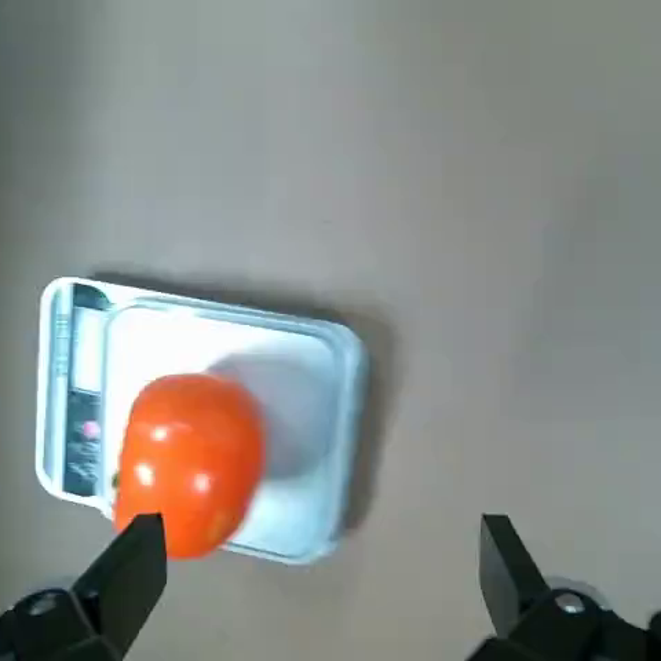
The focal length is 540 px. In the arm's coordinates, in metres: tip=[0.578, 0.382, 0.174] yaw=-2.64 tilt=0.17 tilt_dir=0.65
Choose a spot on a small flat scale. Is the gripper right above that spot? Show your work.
Small flat scale: pixel (292, 518)
Where the gripper would land: (388, 385)
Gap right in the image: about -0.053 m
Gap up in the image: about -0.074 m
Image right, in the arm's axes = (cos(yaw), sin(yaw)) = (cos(-2.64), sin(-2.64)) = (-0.877, -0.481)
Image up, in the arm's axes = (-sin(yaw), cos(yaw)) = (0.481, -0.877)
Move = gap right * image right + gap up * image up = -0.053 * (-0.877, -0.481) + (-0.074) * (0.481, -0.877) = (0.011, 0.090) m
Goal = tip + move = (0.578, 0.382) + (0.011, 0.090) = (0.589, 0.472) m
Distance to move = sqrt(0.011^2 + 0.090^2) = 0.091 m
Lined up (within 0.02 m)? 0.091 >= 0.02, so no
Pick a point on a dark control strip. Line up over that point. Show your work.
Dark control strip: pixel (84, 389)
Where the gripper would land: (388, 385)
Gap right in the image: about -0.185 m
Gap up in the image: about -0.003 m
Image right, in the arm's axes = (cos(yaw), sin(yaw)) = (cos(-2.64), sin(-2.64)) = (-0.877, -0.481)
Image up, in the arm's axes = (-sin(yaw), cos(yaw)) = (0.481, -0.877)
Move = gap right * image right + gap up * image up = -0.185 * (-0.877, -0.481) + (-0.003) * (0.481, -0.877) = (0.161, 0.092) m
Goal = tip + move = (0.578, 0.382) + (0.161, 0.092) = (0.739, 0.474) m
Distance to move = sqrt(0.161^2 + 0.092^2) = 0.185 m
Already lined up (within 0.02 m)? 0.185 >= 0.02, so no
